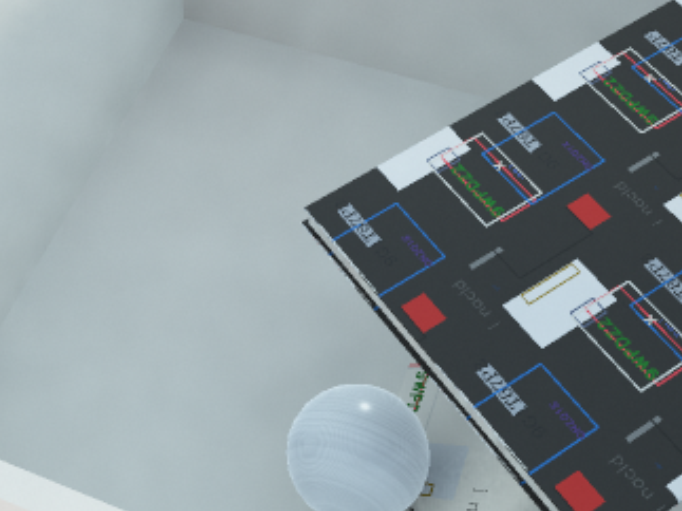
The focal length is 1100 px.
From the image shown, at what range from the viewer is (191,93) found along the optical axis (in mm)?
647

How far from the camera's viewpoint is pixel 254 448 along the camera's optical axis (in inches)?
20.50

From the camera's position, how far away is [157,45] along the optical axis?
649mm

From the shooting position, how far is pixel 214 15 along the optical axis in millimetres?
673

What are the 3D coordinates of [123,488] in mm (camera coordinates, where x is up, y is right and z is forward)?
(-109, -101, 502)

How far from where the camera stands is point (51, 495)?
0.893 ft

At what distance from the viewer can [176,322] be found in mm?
556

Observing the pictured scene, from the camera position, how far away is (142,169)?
24.05 inches

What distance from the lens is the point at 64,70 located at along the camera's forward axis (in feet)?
1.727

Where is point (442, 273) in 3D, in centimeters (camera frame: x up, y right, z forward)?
(-0.6, 3.3, 38.8)

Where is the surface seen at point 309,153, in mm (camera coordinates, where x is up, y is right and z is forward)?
(58, -19, 627)

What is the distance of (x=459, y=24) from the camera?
2.047ft
